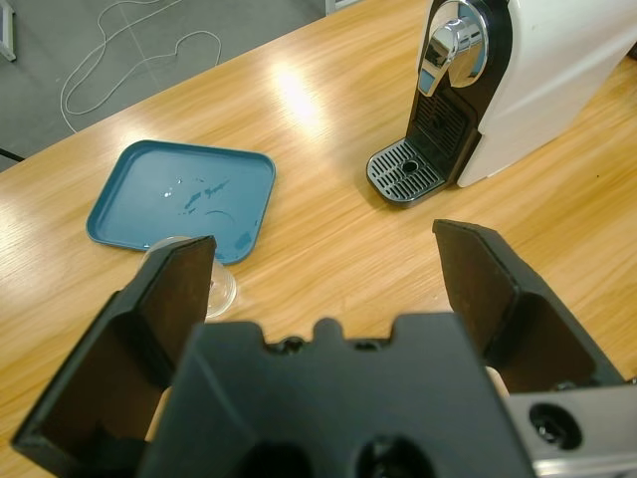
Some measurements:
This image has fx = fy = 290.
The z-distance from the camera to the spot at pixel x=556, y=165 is 38.6cm.
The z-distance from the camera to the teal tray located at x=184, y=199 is 41.0cm.
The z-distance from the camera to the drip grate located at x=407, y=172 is 37.4cm.
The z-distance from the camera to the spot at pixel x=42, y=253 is 39.8cm.
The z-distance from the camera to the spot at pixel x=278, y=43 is 51.6cm.
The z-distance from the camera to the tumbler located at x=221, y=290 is 35.8cm.
